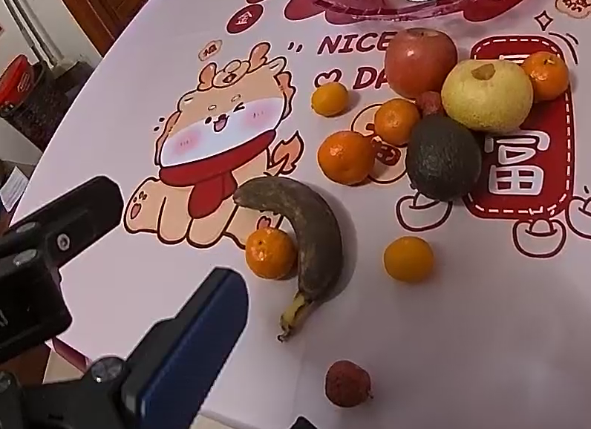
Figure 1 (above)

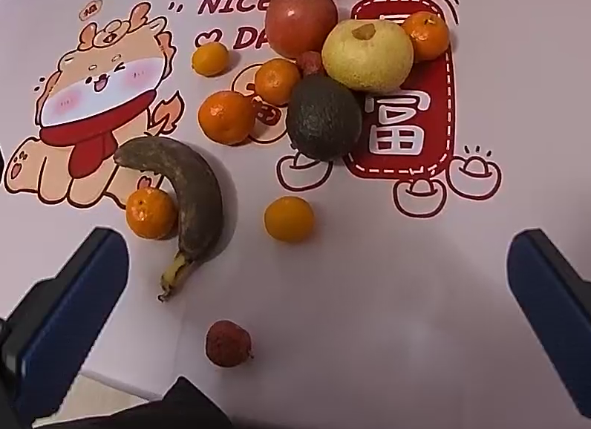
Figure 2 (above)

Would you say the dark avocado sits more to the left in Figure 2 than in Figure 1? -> yes
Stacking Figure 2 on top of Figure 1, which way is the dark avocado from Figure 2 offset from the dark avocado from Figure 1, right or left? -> left
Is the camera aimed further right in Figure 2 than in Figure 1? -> yes
